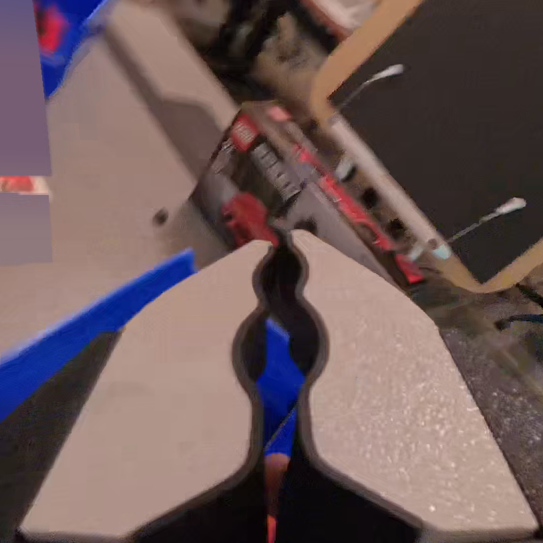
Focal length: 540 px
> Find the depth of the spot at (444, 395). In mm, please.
81 millimeters.
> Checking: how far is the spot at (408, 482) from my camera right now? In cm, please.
6.8 centimeters.
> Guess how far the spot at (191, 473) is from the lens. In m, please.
0.070 meters.
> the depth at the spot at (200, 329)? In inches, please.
3.8 inches.
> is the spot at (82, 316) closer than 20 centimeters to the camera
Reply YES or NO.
NO.
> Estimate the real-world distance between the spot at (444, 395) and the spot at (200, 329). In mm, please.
42 millimeters.
